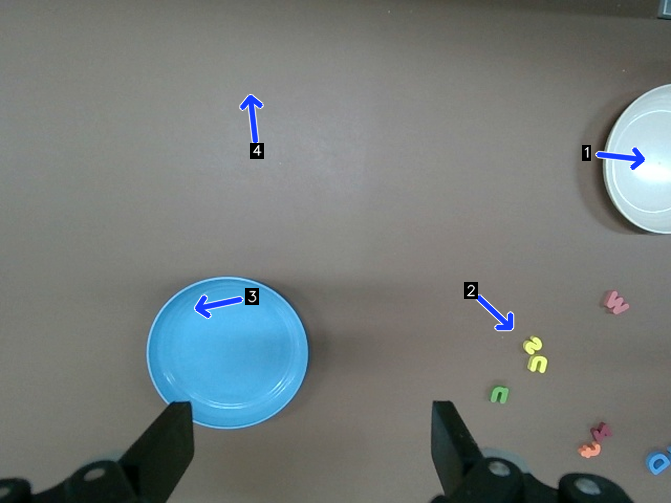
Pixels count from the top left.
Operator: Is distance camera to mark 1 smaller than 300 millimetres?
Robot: no
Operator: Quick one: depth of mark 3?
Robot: Its depth is about 517 millimetres.
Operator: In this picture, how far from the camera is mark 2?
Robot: It's about 568 millimetres away.
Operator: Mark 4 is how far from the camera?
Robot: Around 497 millimetres.
